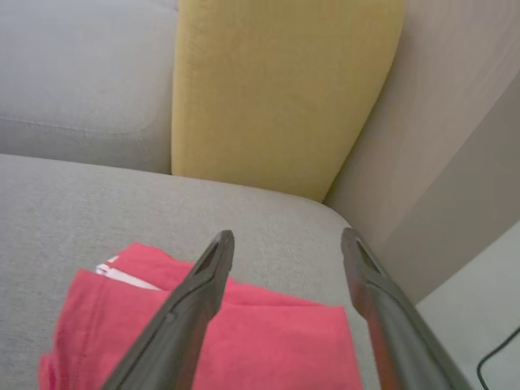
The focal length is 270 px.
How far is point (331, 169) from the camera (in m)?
0.473
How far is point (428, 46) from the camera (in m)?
0.364
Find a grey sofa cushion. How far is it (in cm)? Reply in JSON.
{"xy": [56, 65], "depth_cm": 49.4}
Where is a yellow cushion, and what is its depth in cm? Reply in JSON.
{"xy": [284, 60], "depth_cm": 33.5}
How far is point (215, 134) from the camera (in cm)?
39.5
